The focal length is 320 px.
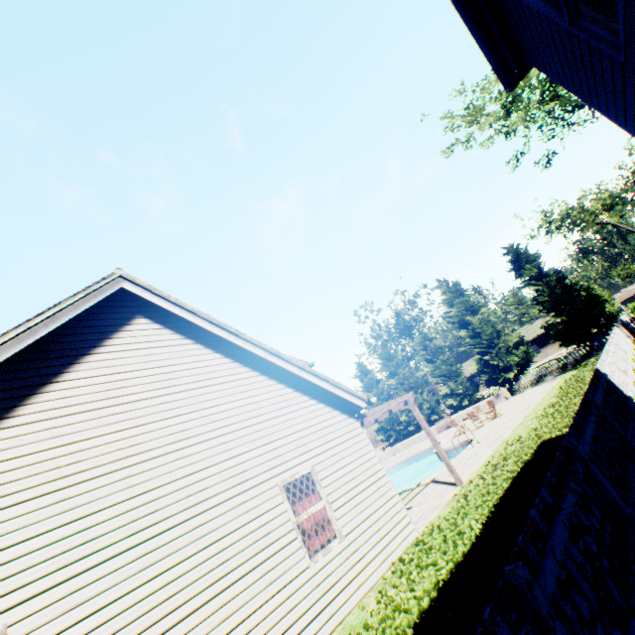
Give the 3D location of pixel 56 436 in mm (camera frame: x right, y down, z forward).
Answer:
(-4117, 1867, 5000)

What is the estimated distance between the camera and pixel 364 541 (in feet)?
22.5

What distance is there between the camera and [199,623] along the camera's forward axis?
464 centimetres

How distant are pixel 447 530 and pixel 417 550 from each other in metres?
0.80

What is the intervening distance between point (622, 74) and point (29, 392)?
9.30 meters

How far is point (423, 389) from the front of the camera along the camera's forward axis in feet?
124

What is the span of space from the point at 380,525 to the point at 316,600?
2242mm

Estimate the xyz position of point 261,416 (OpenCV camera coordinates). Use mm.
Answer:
(-1286, 2265, 7285)

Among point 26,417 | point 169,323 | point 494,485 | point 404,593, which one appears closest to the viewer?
point 26,417

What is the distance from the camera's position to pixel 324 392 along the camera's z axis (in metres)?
8.86

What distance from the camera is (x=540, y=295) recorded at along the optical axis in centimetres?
2936

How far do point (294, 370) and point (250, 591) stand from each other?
14.2 ft

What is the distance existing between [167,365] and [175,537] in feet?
10.3

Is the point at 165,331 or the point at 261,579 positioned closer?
the point at 261,579

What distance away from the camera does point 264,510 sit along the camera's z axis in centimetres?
609

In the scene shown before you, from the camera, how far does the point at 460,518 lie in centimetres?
730

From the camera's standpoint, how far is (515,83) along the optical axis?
6.18 m

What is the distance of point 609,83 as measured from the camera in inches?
163

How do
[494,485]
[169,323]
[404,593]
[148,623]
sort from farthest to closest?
[494,485], [169,323], [404,593], [148,623]

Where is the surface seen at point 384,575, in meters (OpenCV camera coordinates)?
(1.39, 5.37, 6.60)

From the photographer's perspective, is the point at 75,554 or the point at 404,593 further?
the point at 404,593

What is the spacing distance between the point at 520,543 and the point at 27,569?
569 cm

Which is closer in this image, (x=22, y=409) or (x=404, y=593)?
(x=22, y=409)
